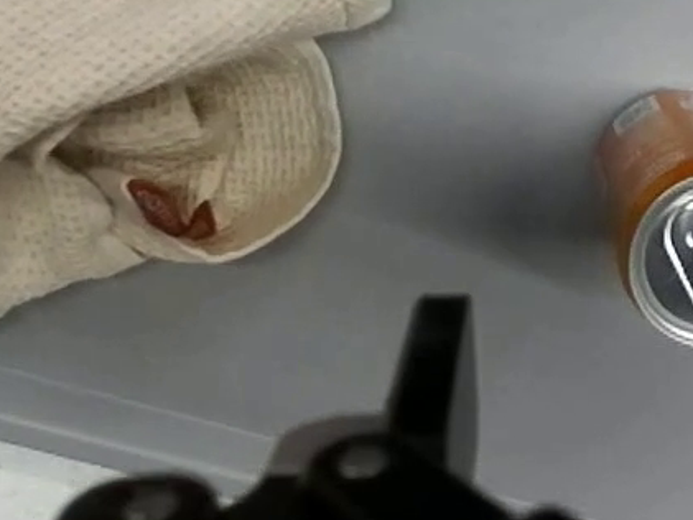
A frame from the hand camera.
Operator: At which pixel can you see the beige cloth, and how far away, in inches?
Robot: (2, 53), 14 inches
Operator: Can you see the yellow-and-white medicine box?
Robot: No.
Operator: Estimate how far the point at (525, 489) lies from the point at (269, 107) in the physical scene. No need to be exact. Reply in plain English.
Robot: I'd say 7 inches.
